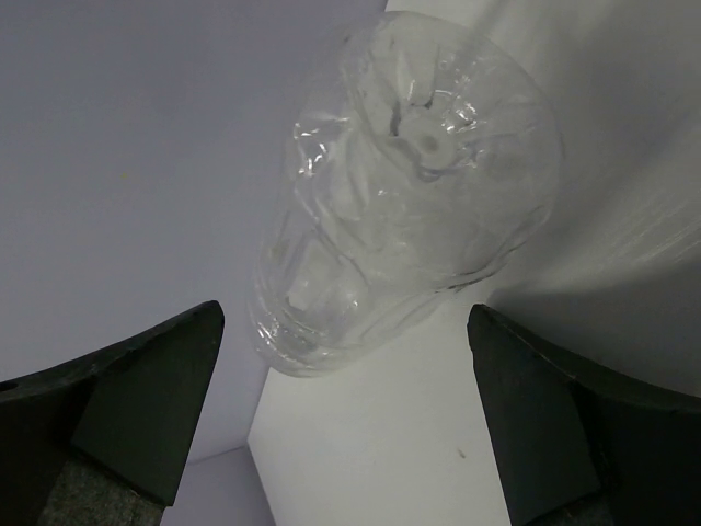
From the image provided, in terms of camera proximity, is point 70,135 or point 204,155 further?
point 204,155

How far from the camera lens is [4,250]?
17.6cm

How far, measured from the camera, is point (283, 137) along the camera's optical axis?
0.618 ft

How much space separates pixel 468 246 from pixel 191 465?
619 mm

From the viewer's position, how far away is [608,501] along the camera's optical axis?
0.069 meters

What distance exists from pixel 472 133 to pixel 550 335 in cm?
6.4

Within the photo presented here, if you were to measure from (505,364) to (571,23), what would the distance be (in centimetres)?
8.5

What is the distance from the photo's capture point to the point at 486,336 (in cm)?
12.9

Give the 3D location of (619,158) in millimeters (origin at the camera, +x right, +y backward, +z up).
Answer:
(60, -98, 23)

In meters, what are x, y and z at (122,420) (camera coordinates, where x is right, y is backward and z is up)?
(-0.050, -0.089, -0.034)

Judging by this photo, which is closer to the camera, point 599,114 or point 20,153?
point 599,114

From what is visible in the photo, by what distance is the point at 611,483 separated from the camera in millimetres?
66

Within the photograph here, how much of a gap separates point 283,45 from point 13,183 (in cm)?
11.0

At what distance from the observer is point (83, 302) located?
22.4cm

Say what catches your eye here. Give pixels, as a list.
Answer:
- clear bottle [404,185]

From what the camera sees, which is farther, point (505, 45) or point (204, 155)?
point (204, 155)

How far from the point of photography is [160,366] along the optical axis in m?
0.106

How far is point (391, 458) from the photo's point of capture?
0.762ft
